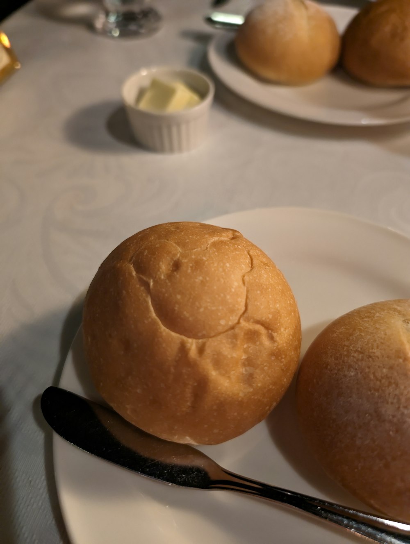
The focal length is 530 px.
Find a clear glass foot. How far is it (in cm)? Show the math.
Pixel: (127, 21)
Opposite edges: (94, 21), (161, 21)
Span in the image = 161 - 94 = 67 px
True span ≈ 5.9 cm
Distance = focal length * true span / span in the image = 530 * 5.9 / 67 = 46.7 cm
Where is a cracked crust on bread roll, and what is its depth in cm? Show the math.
Pixel: (190, 333)
Opposite edges: (130, 238), (252, 426)
Span in the image = sqrt((252 - 130)^2 + (426 - 238)^2) = 224 px
True span ≈ 9.3 cm
Distance = focal length * true span / span in the image = 530 * 9.3 / 224 = 22.0 cm
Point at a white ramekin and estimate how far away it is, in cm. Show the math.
Pixel: (166, 123)
Opposite edges: (124, 84), (205, 135)
Span in the image = sqrt((205 - 124)^2 + (135 - 84)^2) = 96 px
True span ≈ 6.4 cm
Distance = focal length * true span / span in the image = 530 * 6.4 / 96 = 35.3 cm
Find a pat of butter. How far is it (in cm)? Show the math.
Pixel: (167, 97)
Opposite edges: (138, 97), (200, 97)
Span in the image = 200 - 138 = 62 px
True span ≈ 4.0 cm
Distance = focal length * true span / span in the image = 530 * 4.0 / 62 = 34.2 cm
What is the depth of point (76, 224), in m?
0.321
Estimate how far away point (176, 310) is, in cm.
21.4
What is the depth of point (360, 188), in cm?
33.5
